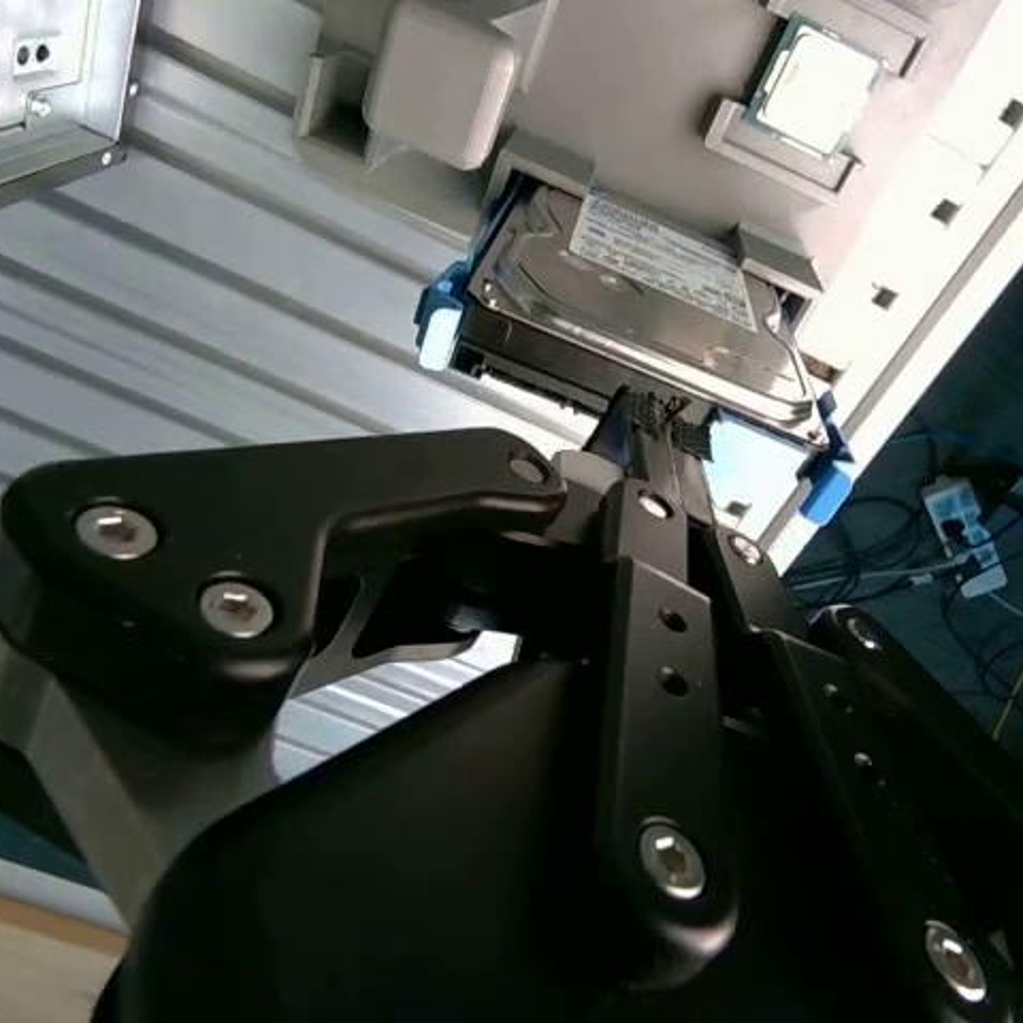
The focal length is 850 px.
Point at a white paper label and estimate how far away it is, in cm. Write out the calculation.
Location: (668, 261)
Opposite edges: (578, 221), (750, 296)
Span in pixels = √((750 − 578)² + (296 − 221)²) = 188 px
Actual span ≈ 6.1 cm
Distance = focal length × actual span / span in pixels = 850 × 6.1 / 188 = 27.6 cm
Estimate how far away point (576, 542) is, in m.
0.11
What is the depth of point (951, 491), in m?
1.27
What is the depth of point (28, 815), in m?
0.08
